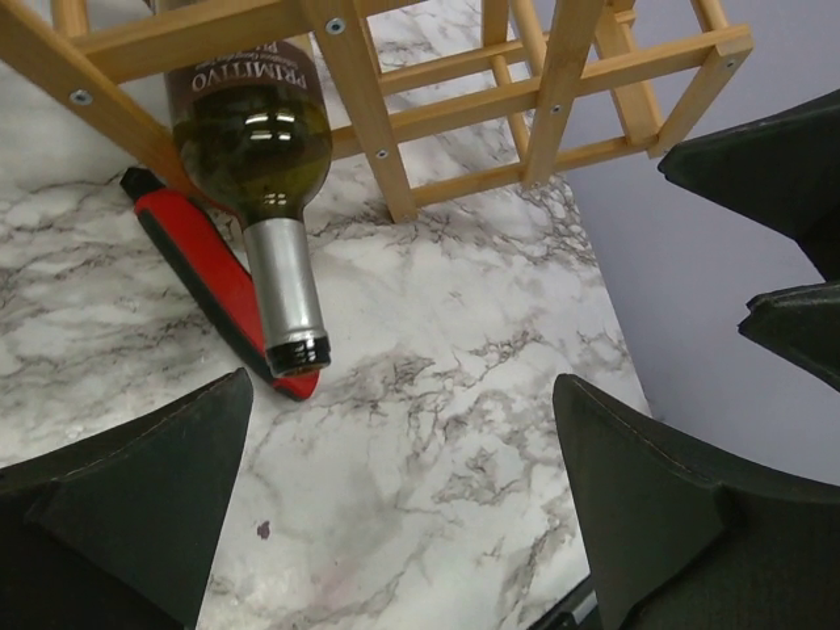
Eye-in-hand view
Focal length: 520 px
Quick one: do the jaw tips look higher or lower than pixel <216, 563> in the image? higher
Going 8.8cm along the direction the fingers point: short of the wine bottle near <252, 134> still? yes
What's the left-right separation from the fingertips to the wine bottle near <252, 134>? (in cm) left: 7cm
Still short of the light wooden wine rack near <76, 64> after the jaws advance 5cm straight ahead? yes
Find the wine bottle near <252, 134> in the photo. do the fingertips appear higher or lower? lower
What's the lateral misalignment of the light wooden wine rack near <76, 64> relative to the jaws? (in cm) left: 12cm
